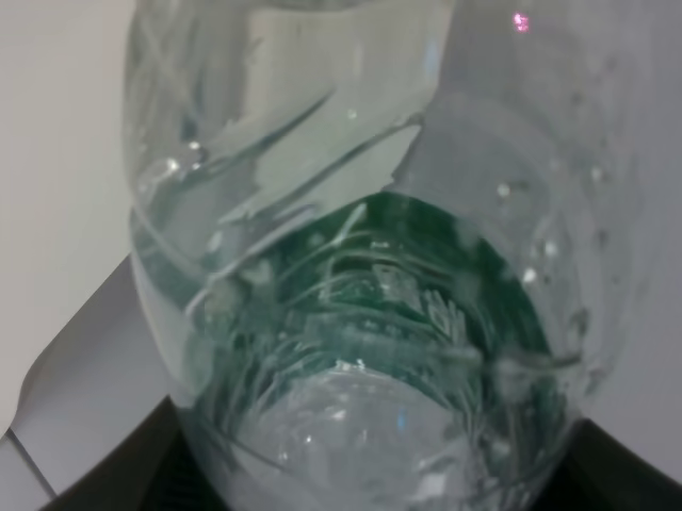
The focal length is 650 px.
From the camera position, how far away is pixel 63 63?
18.6 centimetres

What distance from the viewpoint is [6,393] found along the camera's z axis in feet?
0.933

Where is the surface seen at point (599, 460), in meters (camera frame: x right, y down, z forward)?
(0.039, 0.031, 0.100)

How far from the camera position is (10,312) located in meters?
0.244

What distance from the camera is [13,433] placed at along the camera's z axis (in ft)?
1.041

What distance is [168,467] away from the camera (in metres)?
0.104

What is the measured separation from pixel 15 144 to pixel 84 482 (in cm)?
14.1

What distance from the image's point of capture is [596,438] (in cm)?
10.2

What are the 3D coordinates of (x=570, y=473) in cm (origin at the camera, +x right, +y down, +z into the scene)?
(3.8, 3.7, 11.0)

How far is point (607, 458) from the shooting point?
9.7cm

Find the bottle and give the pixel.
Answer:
[352,265]

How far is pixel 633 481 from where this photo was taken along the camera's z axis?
0.091 meters
